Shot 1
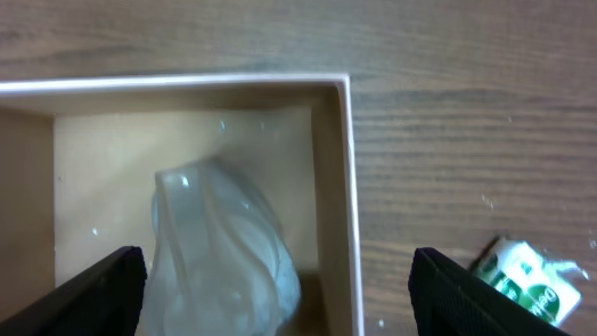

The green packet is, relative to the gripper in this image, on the right.
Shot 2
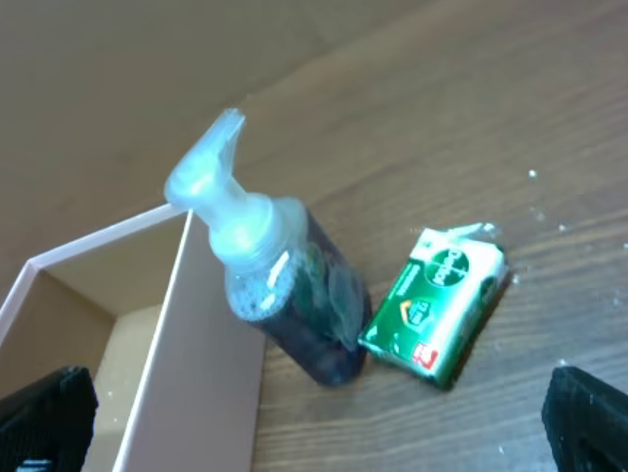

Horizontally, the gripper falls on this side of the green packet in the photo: left
